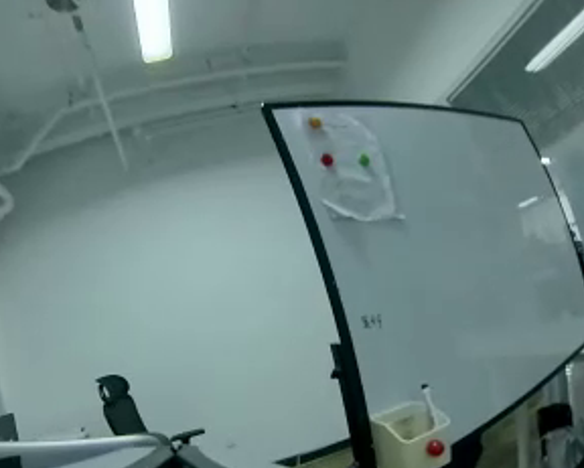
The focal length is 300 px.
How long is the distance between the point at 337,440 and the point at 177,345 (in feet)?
5.305

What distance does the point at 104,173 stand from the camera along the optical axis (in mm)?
2492

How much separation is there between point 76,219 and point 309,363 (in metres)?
2.401

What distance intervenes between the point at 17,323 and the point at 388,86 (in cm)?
377.7

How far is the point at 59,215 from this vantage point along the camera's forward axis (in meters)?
2.204

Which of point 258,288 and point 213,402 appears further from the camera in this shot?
point 258,288

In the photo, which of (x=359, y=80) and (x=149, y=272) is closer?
(x=149, y=272)

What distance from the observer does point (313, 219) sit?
0.680 metres

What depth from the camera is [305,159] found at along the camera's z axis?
73.3cm

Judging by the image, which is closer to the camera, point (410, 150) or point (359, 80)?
point (410, 150)

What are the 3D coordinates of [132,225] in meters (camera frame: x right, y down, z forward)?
(-1.336, -0.112, 2.398)

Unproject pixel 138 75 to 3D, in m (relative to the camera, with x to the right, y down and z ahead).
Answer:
(-1.232, -1.467, 2.416)

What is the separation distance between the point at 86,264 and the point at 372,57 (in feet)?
10.237

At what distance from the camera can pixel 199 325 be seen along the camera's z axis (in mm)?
2287

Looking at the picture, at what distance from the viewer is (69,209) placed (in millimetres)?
2257

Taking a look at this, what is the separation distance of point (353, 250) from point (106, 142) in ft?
9.345

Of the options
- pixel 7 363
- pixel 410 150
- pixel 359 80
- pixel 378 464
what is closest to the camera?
pixel 378 464

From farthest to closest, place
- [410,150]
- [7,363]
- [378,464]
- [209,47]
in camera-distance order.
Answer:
1. [209,47]
2. [7,363]
3. [410,150]
4. [378,464]

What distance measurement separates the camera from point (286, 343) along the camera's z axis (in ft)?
8.128

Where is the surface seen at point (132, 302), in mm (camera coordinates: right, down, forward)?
(-1249, 529, 2162)

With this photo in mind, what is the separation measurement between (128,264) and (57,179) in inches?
45.02

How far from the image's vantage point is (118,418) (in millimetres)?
1305

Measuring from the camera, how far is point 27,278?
6.251 feet
